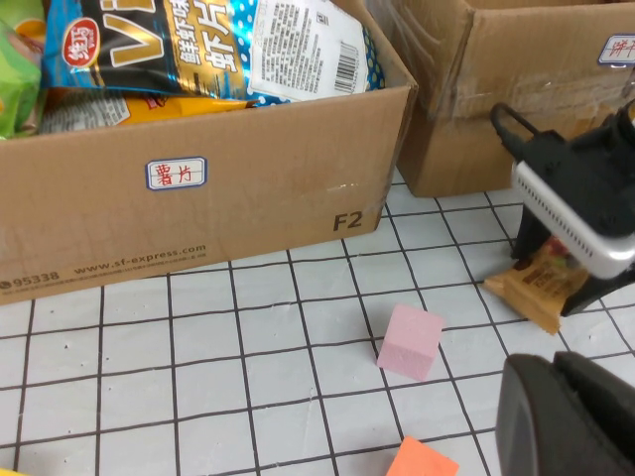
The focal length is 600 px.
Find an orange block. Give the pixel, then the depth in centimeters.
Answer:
(422, 460), 34.3 centimeters

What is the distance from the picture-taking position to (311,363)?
41.9cm

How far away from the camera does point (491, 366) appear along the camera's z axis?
429 mm

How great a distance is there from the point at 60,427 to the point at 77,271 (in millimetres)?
107

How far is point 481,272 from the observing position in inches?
19.13

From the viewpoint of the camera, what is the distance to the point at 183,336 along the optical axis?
42.4 centimetres

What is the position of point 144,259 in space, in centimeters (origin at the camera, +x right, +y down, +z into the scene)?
(-12.3, 1.0, 43.6)

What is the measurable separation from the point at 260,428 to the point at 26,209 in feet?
0.649

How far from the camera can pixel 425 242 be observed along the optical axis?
1.651 ft

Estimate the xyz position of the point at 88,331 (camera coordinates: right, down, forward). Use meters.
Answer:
(-0.157, 0.060, 0.421)

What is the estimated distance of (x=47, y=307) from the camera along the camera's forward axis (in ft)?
1.413

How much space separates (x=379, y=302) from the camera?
458 millimetres

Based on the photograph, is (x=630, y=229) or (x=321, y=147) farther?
(x=321, y=147)

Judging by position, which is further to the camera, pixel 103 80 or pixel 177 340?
pixel 177 340

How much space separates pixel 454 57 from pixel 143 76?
21.3 centimetres

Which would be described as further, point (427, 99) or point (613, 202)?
point (427, 99)

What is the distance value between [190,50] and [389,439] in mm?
272

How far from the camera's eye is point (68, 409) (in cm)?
38.4
